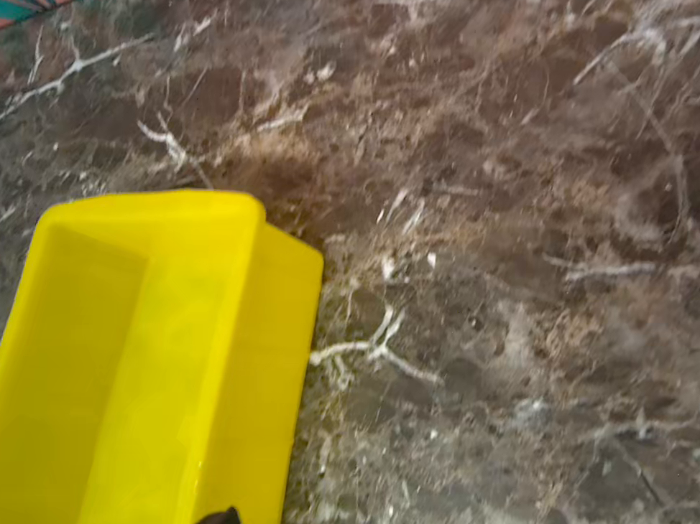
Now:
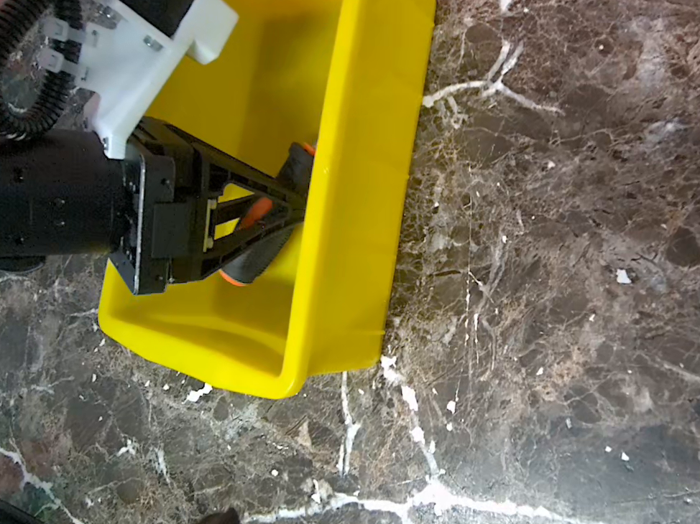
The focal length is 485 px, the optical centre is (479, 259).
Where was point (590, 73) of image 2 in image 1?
[465, 346]
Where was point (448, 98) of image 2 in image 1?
[335, 357]
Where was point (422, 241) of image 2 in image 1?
[308, 510]
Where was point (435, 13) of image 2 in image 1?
[322, 275]
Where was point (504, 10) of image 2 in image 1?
[387, 277]
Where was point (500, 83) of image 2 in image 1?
[384, 347]
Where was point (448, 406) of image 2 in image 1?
out of view
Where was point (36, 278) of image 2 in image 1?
out of view
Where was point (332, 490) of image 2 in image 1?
out of view
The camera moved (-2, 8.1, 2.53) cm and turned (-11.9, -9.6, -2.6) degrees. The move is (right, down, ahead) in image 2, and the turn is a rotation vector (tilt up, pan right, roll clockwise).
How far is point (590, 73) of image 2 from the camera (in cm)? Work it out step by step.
Match in image 1: (465, 346)
Lens distortion: small, but non-square pixels can throw off triangulation
Depth ≈ 25.4 cm
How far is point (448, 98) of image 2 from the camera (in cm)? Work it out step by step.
Match in image 1: (335, 357)
Lens distortion: small, but non-square pixels can throw off triangulation
Depth ≈ 29.4 cm
